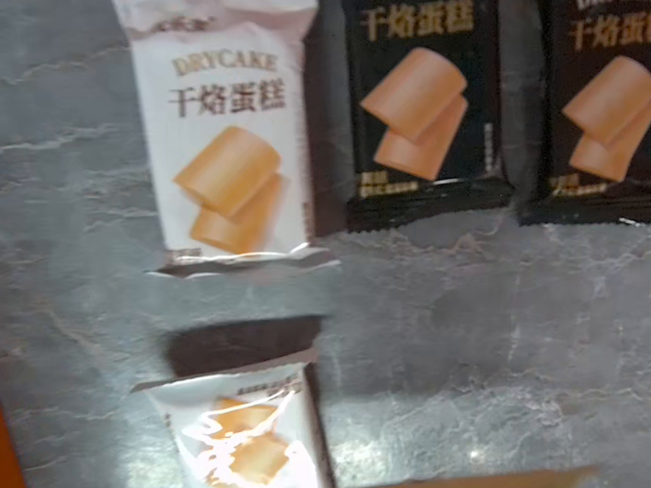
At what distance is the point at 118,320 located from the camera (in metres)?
0.171

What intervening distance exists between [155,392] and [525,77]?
5.82 inches

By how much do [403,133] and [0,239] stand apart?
0.411 feet

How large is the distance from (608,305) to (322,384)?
10.5cm

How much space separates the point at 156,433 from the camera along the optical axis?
0.576ft

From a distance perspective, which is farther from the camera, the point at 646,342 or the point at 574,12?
the point at 646,342

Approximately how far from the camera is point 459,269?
16.4 centimetres

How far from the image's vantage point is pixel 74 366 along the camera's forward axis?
0.569ft

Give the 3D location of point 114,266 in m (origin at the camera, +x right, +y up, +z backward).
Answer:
(-0.064, -0.008, -0.169)

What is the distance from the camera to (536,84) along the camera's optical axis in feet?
0.511

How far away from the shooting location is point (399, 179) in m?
0.147

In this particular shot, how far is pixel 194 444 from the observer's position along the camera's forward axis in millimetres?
159

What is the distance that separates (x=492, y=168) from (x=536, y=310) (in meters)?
0.053

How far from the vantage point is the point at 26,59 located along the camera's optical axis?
162mm

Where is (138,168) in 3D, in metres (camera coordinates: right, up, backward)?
(-0.055, 0.020, -0.165)

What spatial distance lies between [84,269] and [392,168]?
10.0cm

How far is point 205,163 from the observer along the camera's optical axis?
5.79 inches

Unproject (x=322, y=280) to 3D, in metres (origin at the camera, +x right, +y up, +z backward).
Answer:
(0.000, -0.012, -0.166)

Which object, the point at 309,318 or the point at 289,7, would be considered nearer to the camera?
the point at 289,7

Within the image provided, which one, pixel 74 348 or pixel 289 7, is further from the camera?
pixel 74 348

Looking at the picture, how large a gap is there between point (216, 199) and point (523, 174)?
0.316ft
